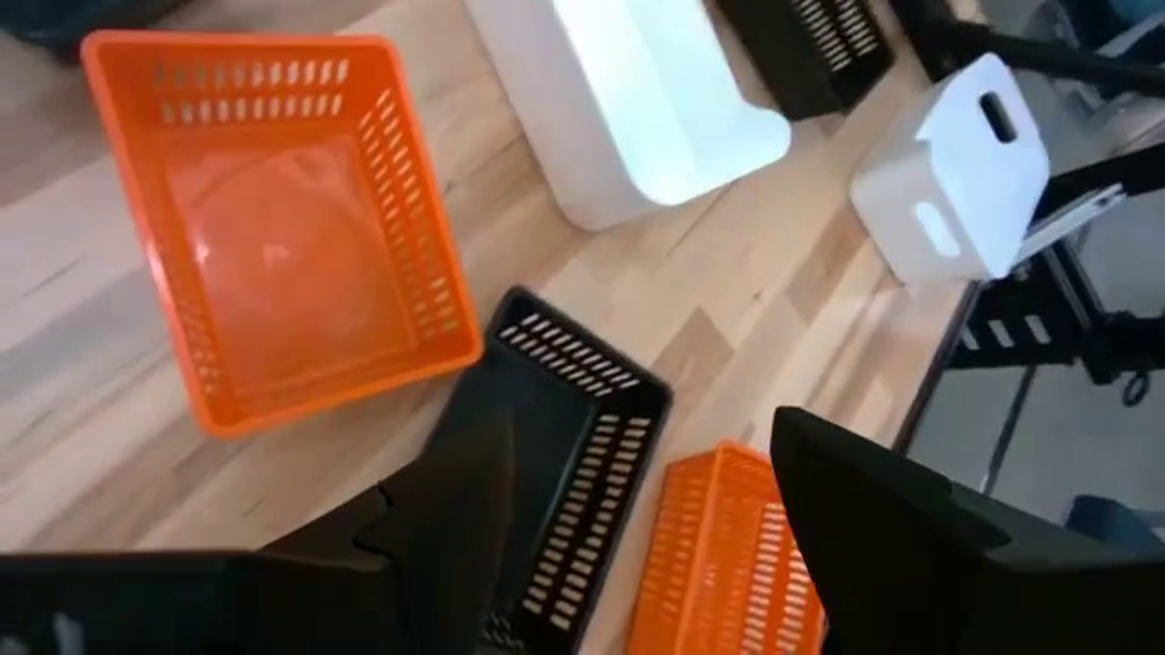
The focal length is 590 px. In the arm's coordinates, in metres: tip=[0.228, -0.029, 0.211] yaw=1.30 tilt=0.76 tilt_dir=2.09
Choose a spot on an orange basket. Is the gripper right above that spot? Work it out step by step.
Orange basket: at (264, 128)
Going straight down, the gripper lands at: (362, 433)
Gap right in the picture ~ -0.055 m
Gap up in the picture ~ 0.147 m
Picture right, in the arm's axes = (cos(yaw), sin(yaw)) = (cos(1.30), sin(1.30)) = (0.267, 0.964)
Picture up, in the arm's axes = (-sin(yaw), cos(yaw)) = (-0.964, 0.267)
Move = gap right * picture right + gap up * picture up = -0.055 * (0.267, 0.964) + 0.147 * (-0.964, 0.267) = (-0.156, -0.014) m
Goal = tip + move = (0.228, -0.029) + (-0.156, -0.014) = (0.072, -0.043) m
Length of the move = sqrt((-0.156)**2 + (-0.014)**2) = 0.157 m
Lined up (within 0.02 m)? 0.157 >= 0.02, so no
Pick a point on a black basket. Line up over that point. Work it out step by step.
Black basket: at (585, 401)
Going straight down, the gripper lands at: (362, 433)
Gap right in the picture ~ 0.130 m
Gap up in the picture ~ 0.019 m
Picture right, in the arm's axes = (cos(yaw), sin(yaw)) = (cos(1.30), sin(1.30)) = (0.267, 0.964)
Picture up, in the arm's axes = (-sin(yaw), cos(yaw)) = (-0.964, 0.267)
Move = gap right * picture right + gap up * picture up = 0.130 * (0.267, 0.964) + 0.019 * (-0.964, 0.267) = (0.016, 0.130) m
Goal = tip + move = (0.228, -0.029) + (0.016, 0.130) = (0.244, 0.101) m
Length of the move = sqrt(0.016**2 + 0.130**2) = 0.131 m
Lined up to begin with (within 0.02 m)? 0.131 >= 0.02, so no
